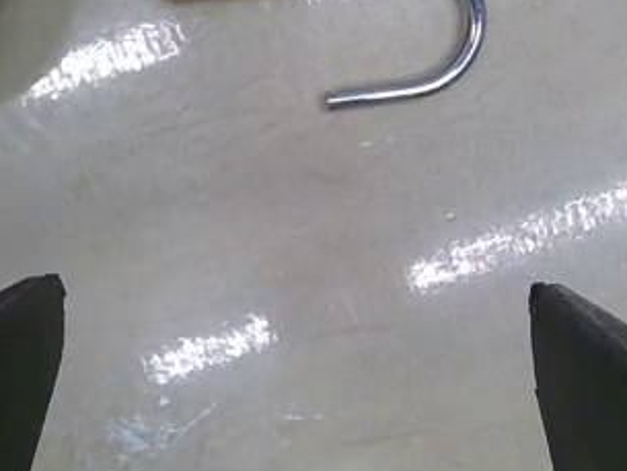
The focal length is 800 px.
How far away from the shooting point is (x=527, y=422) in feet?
1.02

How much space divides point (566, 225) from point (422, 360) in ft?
0.24

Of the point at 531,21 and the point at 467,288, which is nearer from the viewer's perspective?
the point at 531,21

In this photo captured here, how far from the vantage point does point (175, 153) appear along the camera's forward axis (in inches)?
11.27

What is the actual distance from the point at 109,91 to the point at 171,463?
0.14 meters

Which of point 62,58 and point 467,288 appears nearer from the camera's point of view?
point 62,58

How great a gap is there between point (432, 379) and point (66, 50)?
0.18 m

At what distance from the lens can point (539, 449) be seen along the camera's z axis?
31.4 cm

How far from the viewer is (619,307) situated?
30.2 cm

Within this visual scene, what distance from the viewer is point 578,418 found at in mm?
120

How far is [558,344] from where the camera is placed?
130 mm

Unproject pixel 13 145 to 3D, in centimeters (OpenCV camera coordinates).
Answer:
(-10.6, -3.2, 28.4)

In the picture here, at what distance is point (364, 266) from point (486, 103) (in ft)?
0.24

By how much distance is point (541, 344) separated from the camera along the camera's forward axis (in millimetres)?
139

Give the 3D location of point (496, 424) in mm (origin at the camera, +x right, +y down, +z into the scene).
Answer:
(70, 72, 311)

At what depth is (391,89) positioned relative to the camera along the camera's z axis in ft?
0.92

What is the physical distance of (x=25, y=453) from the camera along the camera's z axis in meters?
0.13

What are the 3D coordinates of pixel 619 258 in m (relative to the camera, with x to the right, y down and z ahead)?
(0.115, 0.008, 0.298)

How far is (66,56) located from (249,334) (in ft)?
0.39

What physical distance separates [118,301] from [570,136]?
176mm
